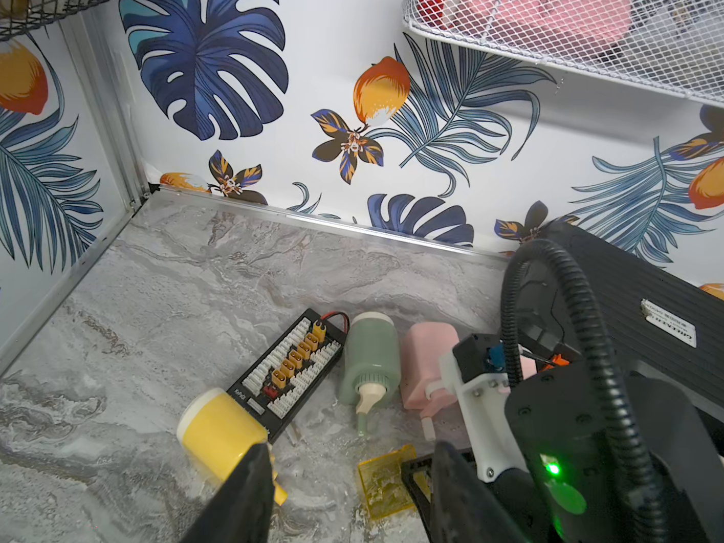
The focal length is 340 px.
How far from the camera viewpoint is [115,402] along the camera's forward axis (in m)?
0.341

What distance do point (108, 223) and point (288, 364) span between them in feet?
1.298

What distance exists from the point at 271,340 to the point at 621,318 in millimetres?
441

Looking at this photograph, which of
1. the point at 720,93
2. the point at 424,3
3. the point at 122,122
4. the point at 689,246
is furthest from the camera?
the point at 689,246

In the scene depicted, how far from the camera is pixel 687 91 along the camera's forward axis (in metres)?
0.310

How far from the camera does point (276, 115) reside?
0.504 metres

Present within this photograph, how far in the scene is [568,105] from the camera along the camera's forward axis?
0.465 meters

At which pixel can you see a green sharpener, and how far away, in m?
(369,354), 0.335 m

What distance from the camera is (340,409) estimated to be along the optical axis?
381mm

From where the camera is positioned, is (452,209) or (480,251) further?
(480,251)

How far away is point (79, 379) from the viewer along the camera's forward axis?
0.349 metres

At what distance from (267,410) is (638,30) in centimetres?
45.8

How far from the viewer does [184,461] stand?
1.051 feet

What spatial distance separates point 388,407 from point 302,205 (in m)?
0.360

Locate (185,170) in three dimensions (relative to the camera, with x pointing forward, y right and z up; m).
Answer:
(0.577, -0.302, 0.162)

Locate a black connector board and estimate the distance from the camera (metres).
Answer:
[290, 366], 0.377 metres

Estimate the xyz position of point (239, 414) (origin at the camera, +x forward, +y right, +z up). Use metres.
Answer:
(0.281, -0.102, -0.110)

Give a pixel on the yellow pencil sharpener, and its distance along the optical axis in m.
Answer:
(220, 434), 0.265 m

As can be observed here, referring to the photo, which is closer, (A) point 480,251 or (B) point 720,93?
(B) point 720,93

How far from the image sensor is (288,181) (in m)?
0.578

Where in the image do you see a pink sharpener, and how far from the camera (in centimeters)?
[428,366], 34.9 centimeters
